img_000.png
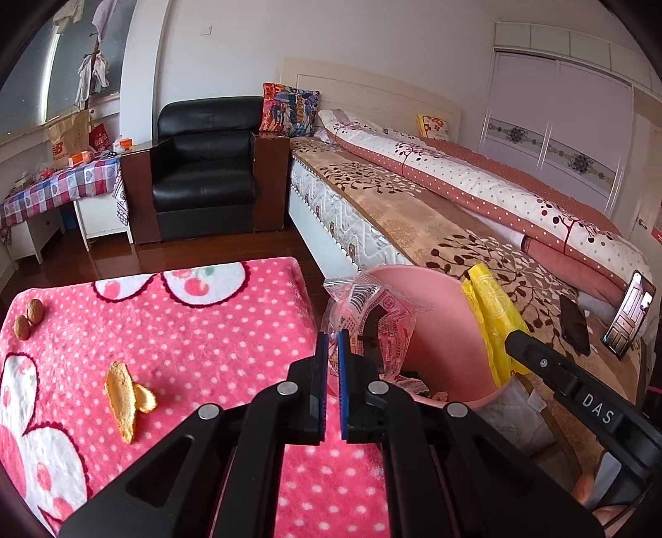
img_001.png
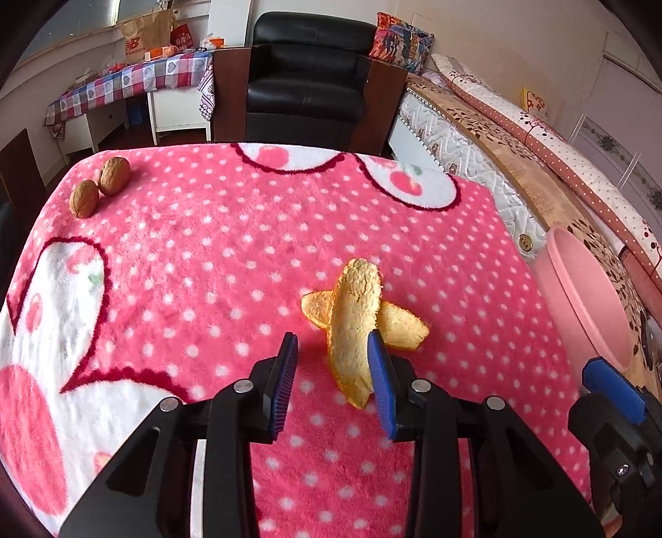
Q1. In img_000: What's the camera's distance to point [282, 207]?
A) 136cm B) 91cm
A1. A

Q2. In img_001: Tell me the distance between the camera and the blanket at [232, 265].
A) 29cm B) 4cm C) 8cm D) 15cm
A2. D

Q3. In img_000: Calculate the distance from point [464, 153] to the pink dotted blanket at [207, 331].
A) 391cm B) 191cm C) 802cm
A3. B

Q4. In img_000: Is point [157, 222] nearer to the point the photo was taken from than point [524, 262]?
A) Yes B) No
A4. B

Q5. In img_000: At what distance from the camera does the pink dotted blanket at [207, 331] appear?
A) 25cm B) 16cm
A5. A

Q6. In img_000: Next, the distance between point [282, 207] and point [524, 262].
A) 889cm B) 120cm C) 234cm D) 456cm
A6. B

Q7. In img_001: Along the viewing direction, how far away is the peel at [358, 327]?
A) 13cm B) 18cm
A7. A

